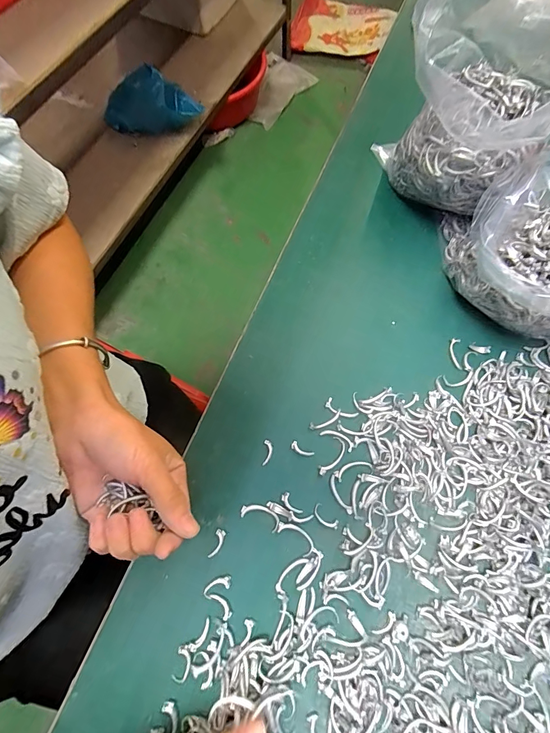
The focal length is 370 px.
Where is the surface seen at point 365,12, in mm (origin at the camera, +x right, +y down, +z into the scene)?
(370, -1445, 1316)

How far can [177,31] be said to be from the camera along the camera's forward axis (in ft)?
3.736

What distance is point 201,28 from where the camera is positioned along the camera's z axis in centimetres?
113.3

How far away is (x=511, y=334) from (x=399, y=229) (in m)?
0.155

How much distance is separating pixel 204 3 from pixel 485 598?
1654mm

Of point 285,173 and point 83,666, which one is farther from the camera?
point 285,173

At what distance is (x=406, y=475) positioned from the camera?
30.5 cm

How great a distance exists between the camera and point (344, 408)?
323 mm

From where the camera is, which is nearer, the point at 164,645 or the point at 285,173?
the point at 164,645

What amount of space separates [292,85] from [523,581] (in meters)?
1.598

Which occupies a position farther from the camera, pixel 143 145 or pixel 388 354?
pixel 143 145

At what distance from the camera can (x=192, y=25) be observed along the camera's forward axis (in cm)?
112.8

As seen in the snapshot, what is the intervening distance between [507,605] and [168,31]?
164.7cm

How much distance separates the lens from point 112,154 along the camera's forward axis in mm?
1077

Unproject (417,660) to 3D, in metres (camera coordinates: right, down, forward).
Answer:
(0.102, 0.204, 0.276)

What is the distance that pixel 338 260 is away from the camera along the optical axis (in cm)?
36.5

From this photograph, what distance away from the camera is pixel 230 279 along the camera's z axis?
112.2cm

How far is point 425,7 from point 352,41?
1475mm

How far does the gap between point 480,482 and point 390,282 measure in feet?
0.640

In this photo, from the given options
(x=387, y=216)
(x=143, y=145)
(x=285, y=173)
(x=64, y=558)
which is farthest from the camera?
(x=285, y=173)

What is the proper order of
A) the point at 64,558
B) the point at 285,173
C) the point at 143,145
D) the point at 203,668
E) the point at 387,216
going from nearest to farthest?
the point at 203,668 → the point at 64,558 → the point at 387,216 → the point at 143,145 → the point at 285,173

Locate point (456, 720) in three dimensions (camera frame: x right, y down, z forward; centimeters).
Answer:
(12.3, 23.4, 26.6)

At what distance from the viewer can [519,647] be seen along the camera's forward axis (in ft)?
0.900
